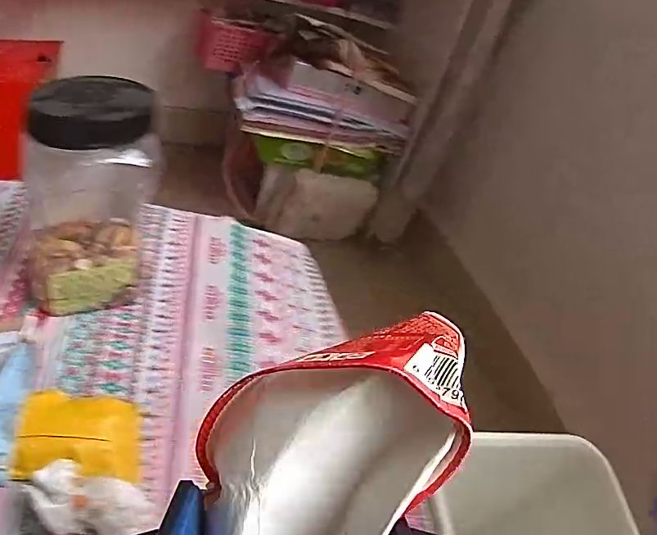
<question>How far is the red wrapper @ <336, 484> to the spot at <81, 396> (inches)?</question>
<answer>11.0 inches.</answer>
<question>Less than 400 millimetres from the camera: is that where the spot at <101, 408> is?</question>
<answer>Yes.</answer>
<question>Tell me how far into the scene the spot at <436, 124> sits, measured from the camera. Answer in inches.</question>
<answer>36.8 inches.</answer>
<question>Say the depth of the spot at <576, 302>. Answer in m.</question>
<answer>0.750 metres.</answer>
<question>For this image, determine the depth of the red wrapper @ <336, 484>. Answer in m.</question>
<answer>0.095 metres.</answer>
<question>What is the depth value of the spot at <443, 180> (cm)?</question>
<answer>109.4 centimetres.</answer>
